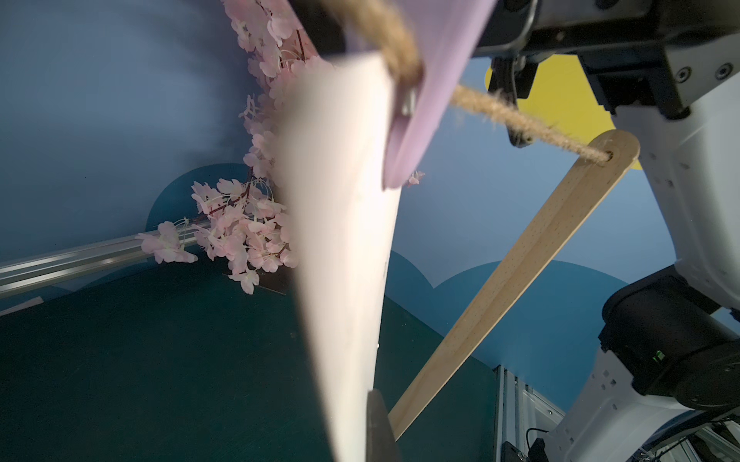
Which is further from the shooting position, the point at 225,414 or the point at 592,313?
the point at 592,313

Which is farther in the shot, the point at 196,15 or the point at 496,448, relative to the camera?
the point at 496,448

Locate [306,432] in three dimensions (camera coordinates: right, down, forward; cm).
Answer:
(-8.8, 26.0, 38.5)

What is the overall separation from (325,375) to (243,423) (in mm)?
395

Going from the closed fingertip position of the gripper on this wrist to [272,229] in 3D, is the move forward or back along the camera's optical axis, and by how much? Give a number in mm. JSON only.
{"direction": "forward", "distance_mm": 262}

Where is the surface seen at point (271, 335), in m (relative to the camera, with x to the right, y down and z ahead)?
(-0.174, 0.155, 0.478)

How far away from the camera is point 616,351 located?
0.911 feet

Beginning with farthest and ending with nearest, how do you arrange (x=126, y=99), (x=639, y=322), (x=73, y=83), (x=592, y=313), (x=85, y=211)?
(x=592, y=313)
(x=85, y=211)
(x=126, y=99)
(x=73, y=83)
(x=639, y=322)

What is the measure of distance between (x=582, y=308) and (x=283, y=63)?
714mm

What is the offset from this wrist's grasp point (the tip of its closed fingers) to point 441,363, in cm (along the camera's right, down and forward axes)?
(8.4, 7.2, 19.4)

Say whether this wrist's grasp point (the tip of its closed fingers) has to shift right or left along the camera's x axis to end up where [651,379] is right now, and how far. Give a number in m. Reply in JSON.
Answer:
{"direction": "right", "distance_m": 0.270}

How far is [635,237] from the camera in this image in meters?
0.487

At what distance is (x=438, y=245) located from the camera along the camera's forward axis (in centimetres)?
64.1

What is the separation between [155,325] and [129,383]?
9.0cm

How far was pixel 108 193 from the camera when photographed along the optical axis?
0.384 m

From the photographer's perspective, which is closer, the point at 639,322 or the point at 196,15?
the point at 639,322

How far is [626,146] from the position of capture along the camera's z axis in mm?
159

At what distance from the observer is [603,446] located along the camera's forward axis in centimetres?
29.3

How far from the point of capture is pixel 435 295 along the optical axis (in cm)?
68.6

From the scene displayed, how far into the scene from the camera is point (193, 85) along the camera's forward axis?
389mm

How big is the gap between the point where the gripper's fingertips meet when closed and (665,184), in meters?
0.236

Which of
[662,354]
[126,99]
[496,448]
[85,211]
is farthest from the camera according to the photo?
[496,448]

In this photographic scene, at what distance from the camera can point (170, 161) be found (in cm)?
42.3

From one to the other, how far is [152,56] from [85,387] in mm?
405

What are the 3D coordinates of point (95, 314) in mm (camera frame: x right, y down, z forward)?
(-412, 97, 392)

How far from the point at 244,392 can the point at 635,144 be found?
1.625 feet

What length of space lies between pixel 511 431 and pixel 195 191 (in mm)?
696
